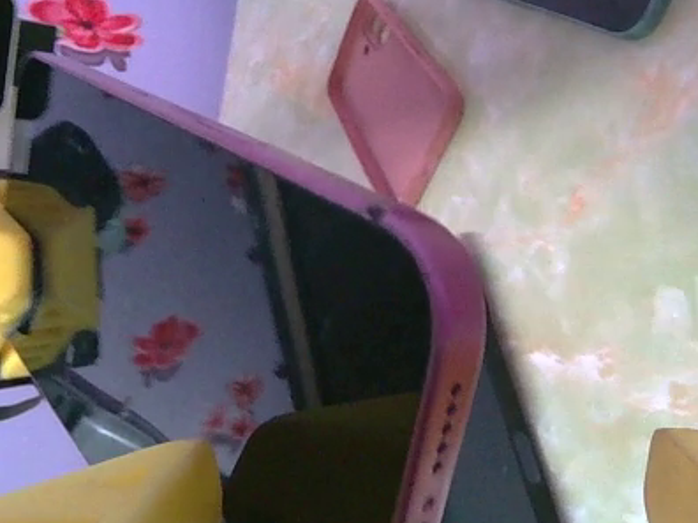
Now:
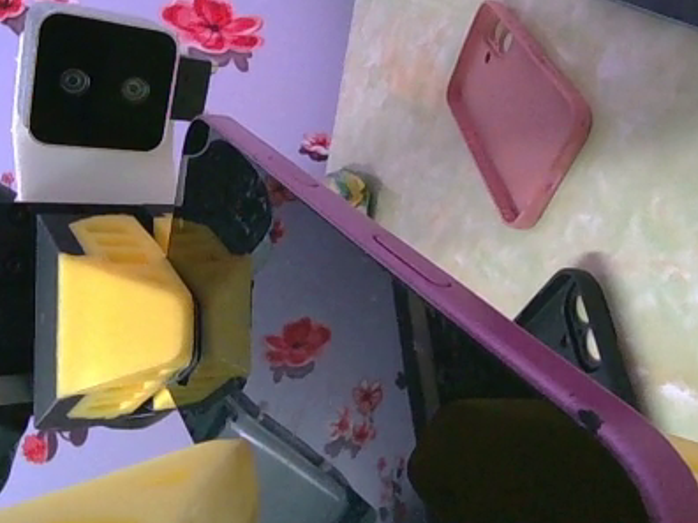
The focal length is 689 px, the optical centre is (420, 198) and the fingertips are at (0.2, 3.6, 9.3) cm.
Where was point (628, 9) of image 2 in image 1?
out of view
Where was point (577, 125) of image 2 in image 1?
[449, 111]
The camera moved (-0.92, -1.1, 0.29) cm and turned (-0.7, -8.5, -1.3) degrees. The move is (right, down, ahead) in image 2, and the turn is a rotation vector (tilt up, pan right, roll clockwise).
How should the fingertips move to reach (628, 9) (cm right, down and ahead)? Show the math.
Same point in image 1: out of view, so can't triangulate
Depth ≈ 30.9 cm
Right of the camera = (x - centre x) · depth / focal length = (628 - 420) · 30.9 / 689 = 9.3 cm
Down from the camera = (y - centre y) · depth / focal length = (9 - 198) · 30.9 / 689 = -8.5 cm
From the fingertips = (right, down, depth) - fingertips = (9.3, -8.5, 30.9) - (0.2, 3.6, 9.3) = (9.1, -12.1, 21.6) cm
Would closing now pinch that exact spot? no
